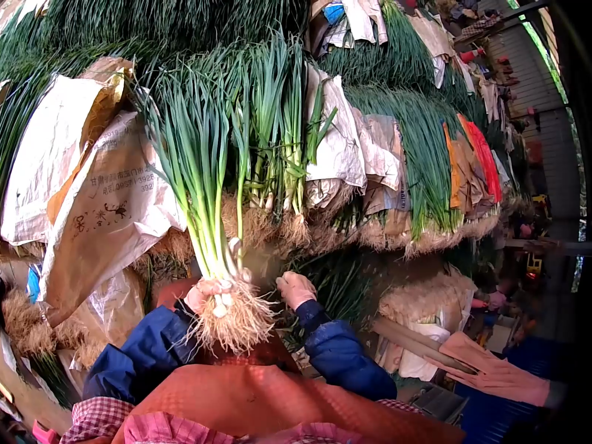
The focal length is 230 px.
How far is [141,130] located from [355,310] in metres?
1.586

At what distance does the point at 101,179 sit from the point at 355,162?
70.1cm

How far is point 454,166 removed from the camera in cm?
89.5

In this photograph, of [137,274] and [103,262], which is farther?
[137,274]

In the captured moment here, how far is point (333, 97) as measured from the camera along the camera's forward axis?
2.378 feet

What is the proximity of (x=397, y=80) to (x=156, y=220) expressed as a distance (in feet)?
5.370

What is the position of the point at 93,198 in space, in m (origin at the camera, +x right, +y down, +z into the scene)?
(-0.456, -0.047, 0.359)

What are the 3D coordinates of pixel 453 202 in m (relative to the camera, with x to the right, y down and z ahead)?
(0.755, -0.080, 0.891)

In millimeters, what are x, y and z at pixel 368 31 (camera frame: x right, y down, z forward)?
(529, -1243, 1061)

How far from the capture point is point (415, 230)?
38.29 inches

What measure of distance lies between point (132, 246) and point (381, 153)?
0.868 meters

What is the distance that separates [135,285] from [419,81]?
7.783 ft

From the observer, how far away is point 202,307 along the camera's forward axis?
0.322 m

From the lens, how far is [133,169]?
49.0cm

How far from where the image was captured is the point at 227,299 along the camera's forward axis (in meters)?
0.328

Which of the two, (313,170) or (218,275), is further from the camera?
(313,170)

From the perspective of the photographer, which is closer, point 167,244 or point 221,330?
point 221,330

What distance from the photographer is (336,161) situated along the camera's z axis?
61.5 centimetres

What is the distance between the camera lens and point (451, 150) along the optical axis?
0.918 m

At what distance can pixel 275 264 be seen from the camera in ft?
3.758

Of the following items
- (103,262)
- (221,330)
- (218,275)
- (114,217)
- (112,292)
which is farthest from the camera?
(112,292)

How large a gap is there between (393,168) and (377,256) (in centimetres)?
94.0

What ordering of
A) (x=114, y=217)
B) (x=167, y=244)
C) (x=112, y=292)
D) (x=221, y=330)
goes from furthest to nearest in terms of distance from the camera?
(x=112, y=292) → (x=167, y=244) → (x=114, y=217) → (x=221, y=330)
